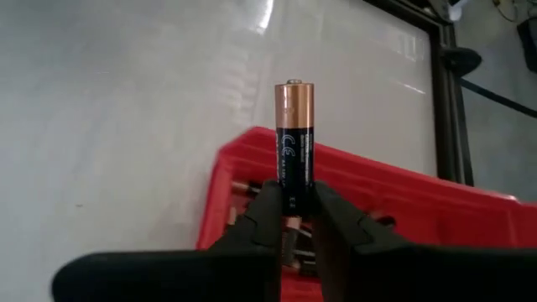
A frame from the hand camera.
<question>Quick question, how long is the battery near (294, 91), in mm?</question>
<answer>Around 49mm long.</answer>
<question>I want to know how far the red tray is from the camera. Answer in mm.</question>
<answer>299mm.</answer>
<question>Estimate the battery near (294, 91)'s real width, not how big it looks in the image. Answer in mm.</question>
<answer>The battery near (294, 91): about 13mm.</answer>
